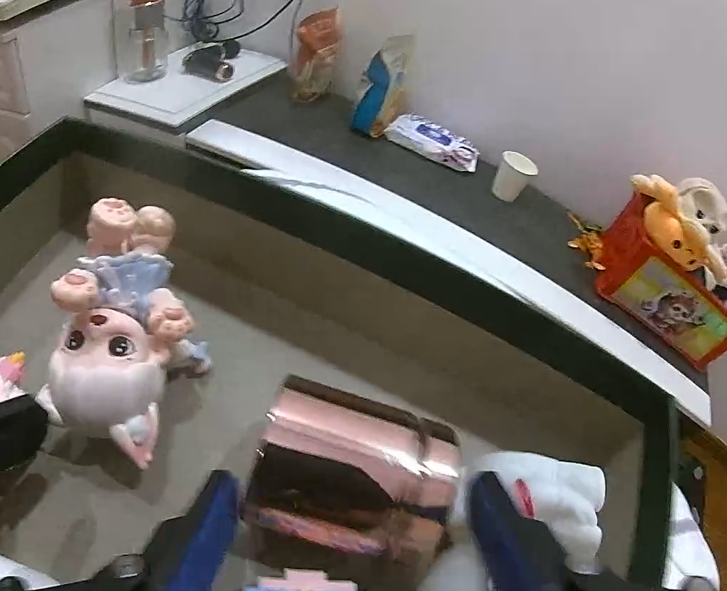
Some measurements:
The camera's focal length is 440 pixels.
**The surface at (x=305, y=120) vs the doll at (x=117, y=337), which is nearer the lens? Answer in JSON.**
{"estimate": "doll at (x=117, y=337)"}

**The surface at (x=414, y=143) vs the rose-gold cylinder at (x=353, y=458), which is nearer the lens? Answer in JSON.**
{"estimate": "rose-gold cylinder at (x=353, y=458)"}

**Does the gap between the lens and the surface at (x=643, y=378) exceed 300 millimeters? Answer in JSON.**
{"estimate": false}

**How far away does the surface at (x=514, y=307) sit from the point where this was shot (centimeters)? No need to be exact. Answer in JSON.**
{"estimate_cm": 14}

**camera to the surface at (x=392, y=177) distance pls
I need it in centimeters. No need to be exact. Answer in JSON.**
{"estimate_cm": 81}

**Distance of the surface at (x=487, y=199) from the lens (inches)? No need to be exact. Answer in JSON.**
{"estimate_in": 33}

